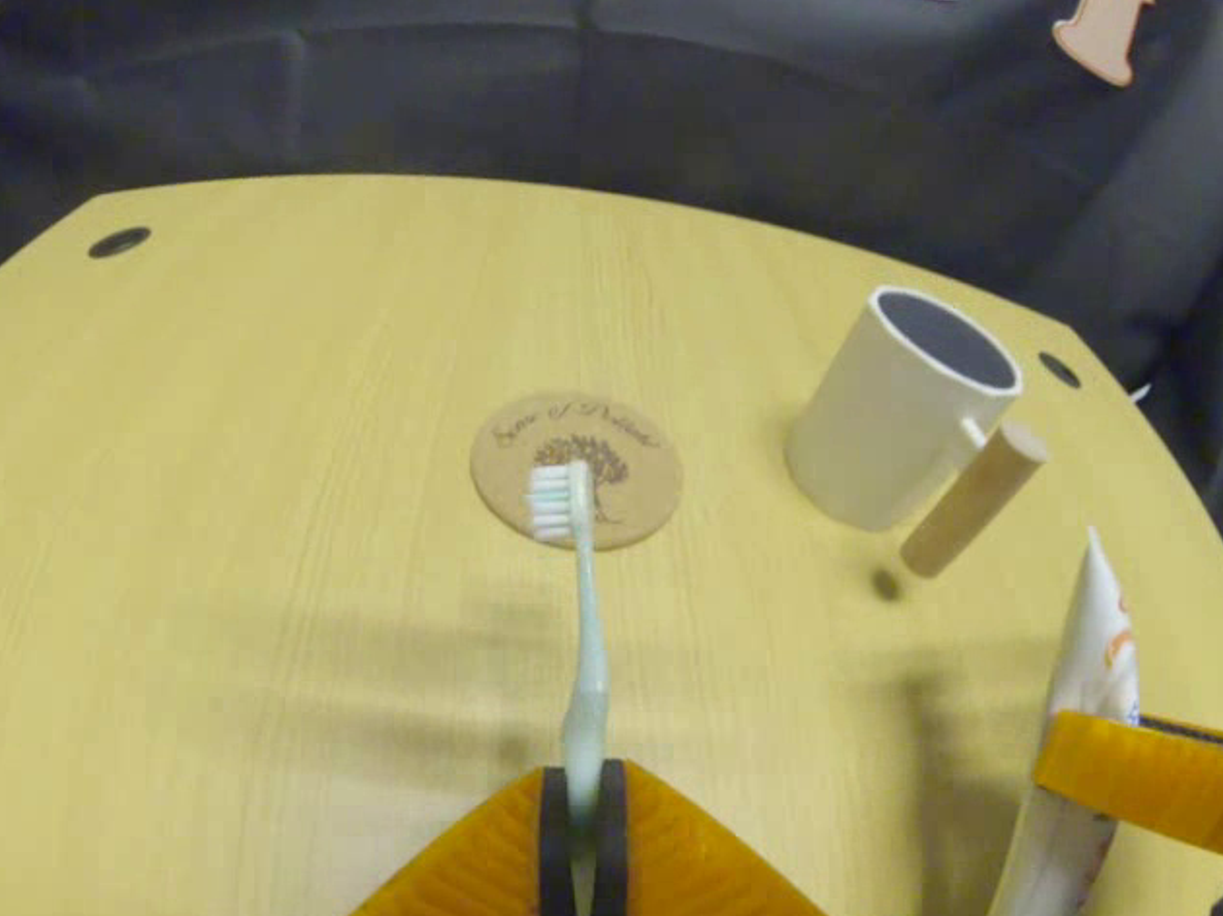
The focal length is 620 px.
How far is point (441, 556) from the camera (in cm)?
23.7
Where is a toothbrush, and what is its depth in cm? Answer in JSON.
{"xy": [585, 717], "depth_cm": 14.2}
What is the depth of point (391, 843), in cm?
16.8
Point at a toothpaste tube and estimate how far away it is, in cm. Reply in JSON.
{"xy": [1058, 833], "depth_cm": 12.6}
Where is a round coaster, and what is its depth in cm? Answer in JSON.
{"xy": [550, 429], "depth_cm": 28.7}
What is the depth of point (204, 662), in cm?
19.1
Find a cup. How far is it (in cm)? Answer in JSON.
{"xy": [921, 381], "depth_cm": 22.1}
